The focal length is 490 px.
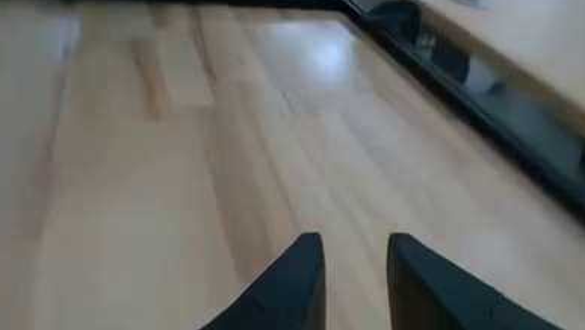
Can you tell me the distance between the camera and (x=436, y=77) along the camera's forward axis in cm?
56.4

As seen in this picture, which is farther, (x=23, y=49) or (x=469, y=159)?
(x=23, y=49)

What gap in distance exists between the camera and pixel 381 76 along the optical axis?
1.896 ft

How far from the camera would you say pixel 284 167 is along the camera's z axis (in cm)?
39.5

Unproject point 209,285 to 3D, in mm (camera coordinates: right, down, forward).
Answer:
(-48, 70, 286)

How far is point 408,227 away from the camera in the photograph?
1.154ft

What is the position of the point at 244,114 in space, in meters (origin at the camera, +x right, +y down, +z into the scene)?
(-0.045, -0.047, 0.459)

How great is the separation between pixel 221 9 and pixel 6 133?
0.396 metres

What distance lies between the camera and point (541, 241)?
0.355 meters

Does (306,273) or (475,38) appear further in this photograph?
(475,38)

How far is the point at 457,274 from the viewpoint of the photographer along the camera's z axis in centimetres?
8.4

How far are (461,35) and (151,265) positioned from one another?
525mm

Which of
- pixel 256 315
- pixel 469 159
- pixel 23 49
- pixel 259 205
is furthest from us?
pixel 23 49

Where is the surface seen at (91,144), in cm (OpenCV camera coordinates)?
(-15.8, -1.6, 38.9)

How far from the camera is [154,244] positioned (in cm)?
30.8

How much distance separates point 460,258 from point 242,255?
0.147 m

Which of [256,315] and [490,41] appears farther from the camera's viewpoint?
[490,41]

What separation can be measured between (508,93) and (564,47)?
159mm

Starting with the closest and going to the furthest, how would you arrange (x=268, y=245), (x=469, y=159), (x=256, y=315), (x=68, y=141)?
(x=256, y=315) < (x=268, y=245) < (x=68, y=141) < (x=469, y=159)

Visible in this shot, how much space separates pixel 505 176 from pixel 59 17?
54.4cm

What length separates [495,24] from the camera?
2.243 ft

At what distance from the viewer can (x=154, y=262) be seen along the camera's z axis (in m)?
0.295

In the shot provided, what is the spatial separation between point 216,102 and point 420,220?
22.5 cm
